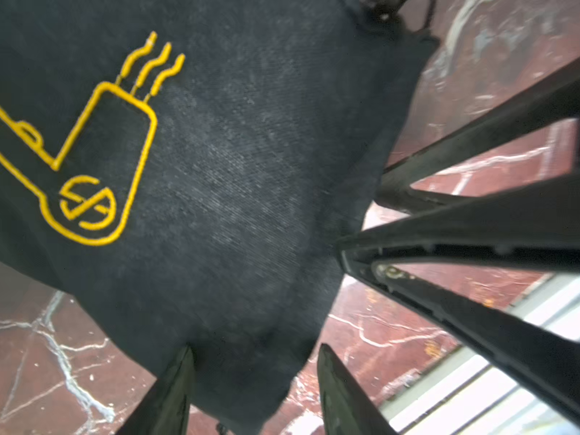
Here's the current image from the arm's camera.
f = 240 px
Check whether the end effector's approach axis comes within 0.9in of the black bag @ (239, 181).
No.
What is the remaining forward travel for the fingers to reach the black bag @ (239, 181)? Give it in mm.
27mm.
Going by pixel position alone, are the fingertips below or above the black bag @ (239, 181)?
Below.
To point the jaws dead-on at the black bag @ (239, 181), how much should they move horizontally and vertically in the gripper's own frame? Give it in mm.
Left by 6mm and up by 57mm.
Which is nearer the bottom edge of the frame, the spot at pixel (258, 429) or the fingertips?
The spot at pixel (258, 429).
